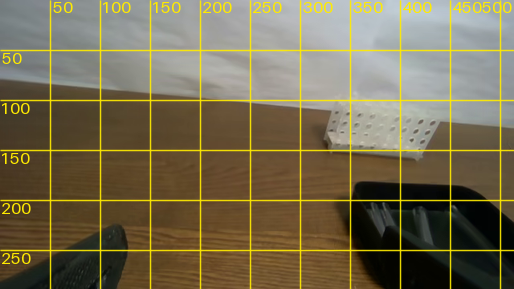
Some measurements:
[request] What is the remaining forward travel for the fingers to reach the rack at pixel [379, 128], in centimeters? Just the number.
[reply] 36.5
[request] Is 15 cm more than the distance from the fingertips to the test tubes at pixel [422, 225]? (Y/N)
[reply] N
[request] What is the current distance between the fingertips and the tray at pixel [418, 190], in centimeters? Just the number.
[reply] 33.6
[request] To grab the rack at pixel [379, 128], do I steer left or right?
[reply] right
